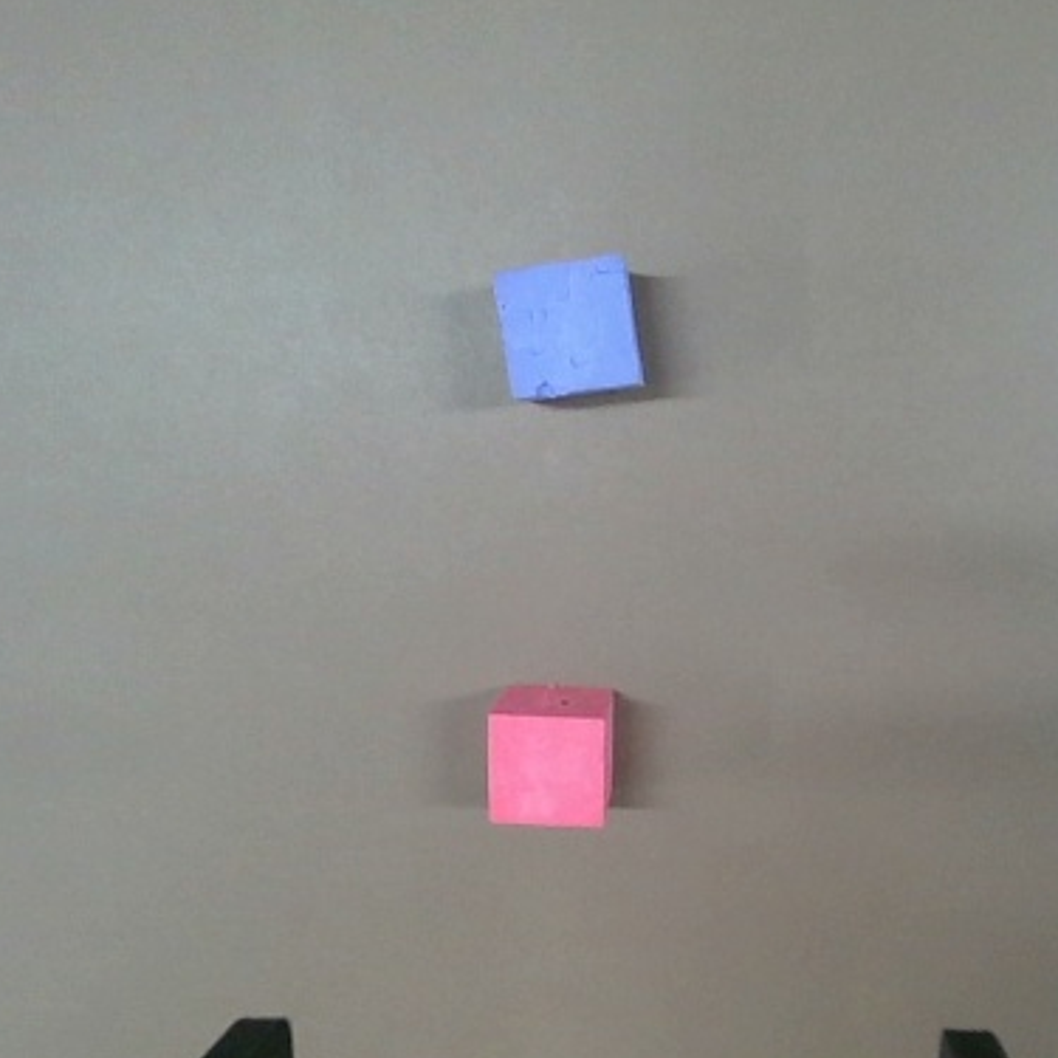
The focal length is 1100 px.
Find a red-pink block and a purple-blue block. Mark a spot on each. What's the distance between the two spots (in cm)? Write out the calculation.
Red-pink block: at (548, 729), depth ≈ 55.7 cm
Purple-blue block: at (568, 311), depth ≈ 50.9 cm
Offset across the image ≈ 19.8 cm
Depth offset = 55.7 - 50.9 = 4.8 cm
Total distance = sqrt(offset across the image^2 + depth offset^2) = sqrt(19.8^2 + 4.8^2) = 20.4 cm
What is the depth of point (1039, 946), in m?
0.646
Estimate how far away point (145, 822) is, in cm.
63.1
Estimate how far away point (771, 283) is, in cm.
56.1
